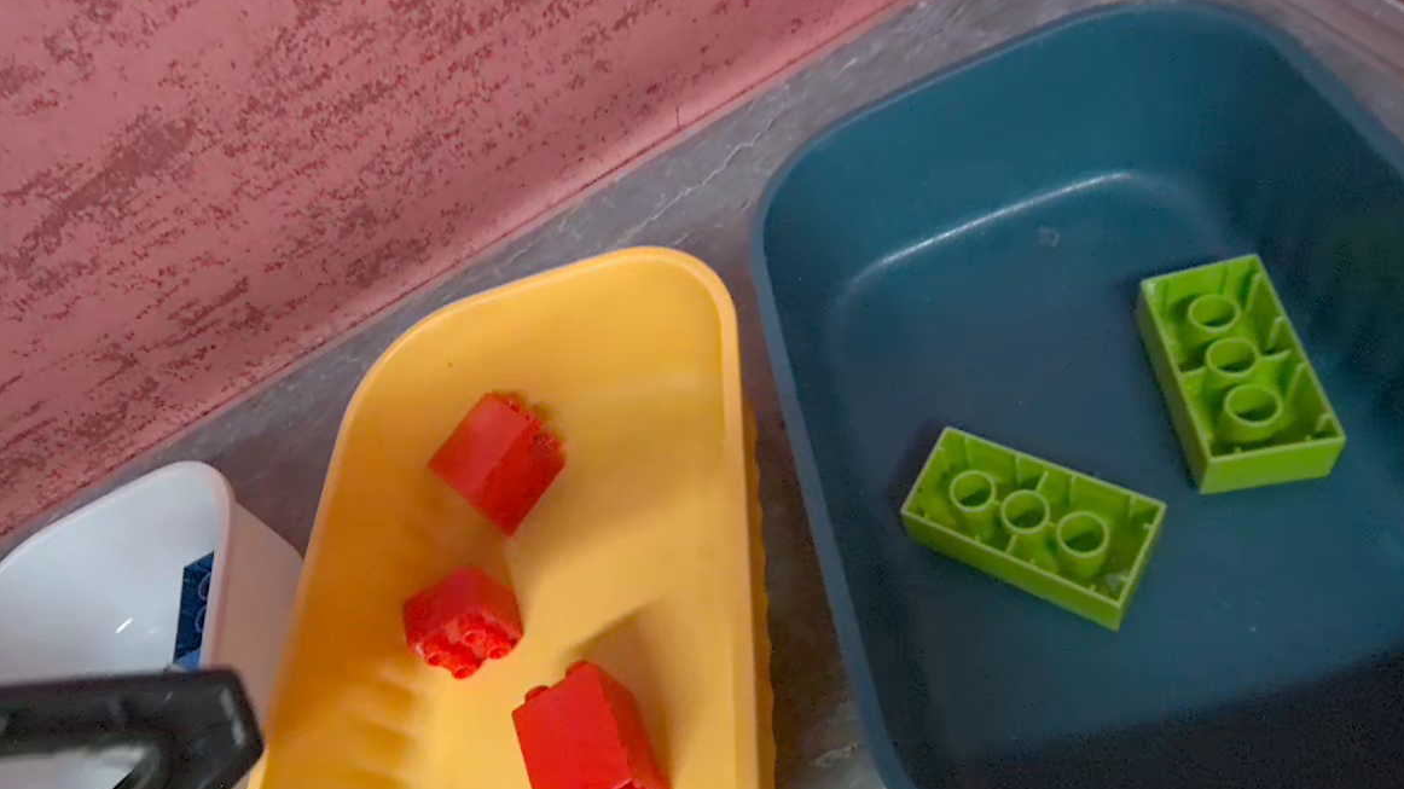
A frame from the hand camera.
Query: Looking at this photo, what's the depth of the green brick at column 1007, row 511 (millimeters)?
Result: around 244 mm
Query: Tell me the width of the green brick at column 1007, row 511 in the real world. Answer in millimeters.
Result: around 37 mm
